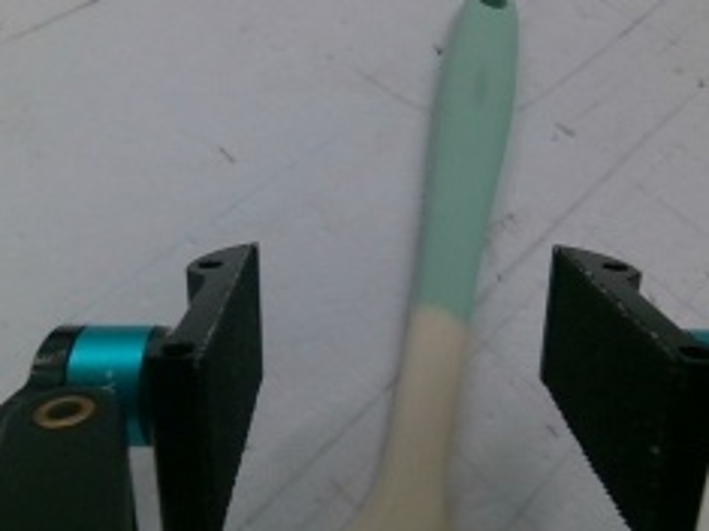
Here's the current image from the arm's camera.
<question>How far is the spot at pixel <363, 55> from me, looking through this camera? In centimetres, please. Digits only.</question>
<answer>16.8</answer>
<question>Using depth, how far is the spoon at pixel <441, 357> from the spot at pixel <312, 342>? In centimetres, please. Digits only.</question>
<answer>2.5</answer>
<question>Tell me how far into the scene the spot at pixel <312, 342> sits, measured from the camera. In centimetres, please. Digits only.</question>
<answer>12.4</answer>
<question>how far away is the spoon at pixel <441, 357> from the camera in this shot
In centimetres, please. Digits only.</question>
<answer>12.5</answer>
